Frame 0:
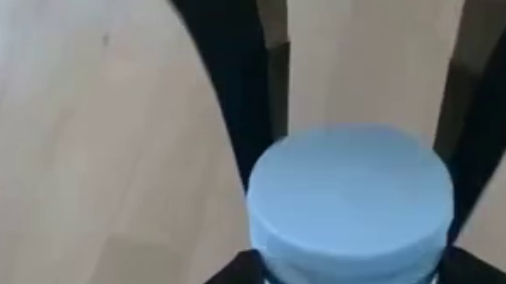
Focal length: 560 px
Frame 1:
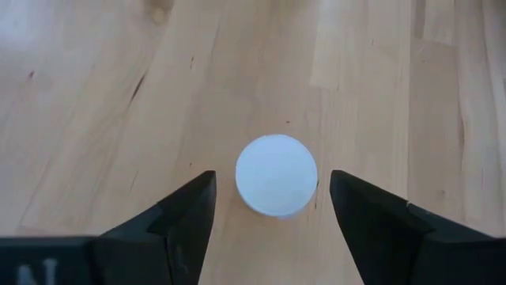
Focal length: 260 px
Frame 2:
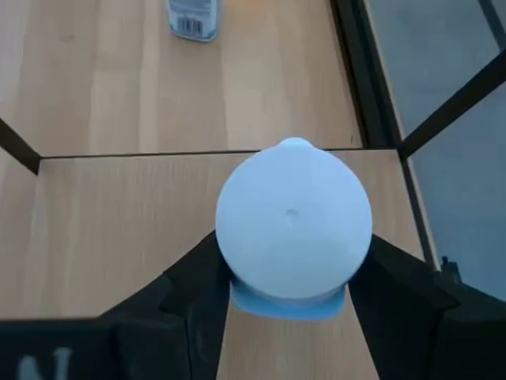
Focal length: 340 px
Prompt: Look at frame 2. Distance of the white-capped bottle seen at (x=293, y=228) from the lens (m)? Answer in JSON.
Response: {"result_m": 0.082}

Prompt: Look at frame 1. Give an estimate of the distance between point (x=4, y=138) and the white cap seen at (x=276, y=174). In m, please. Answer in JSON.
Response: {"result_m": 0.215}

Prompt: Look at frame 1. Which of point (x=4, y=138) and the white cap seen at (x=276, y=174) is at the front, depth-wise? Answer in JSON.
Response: {"result": "white cap seen at (x=276, y=174)"}

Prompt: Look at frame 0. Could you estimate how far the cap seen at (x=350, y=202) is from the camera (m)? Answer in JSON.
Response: {"result_m": 0.094}

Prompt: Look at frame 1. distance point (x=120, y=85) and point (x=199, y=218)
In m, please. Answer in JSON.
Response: {"result_m": 0.182}

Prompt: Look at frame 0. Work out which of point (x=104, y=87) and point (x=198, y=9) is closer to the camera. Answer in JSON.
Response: {"result": "point (x=198, y=9)"}

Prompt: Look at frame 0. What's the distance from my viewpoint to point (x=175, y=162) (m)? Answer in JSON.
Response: {"result_m": 0.291}

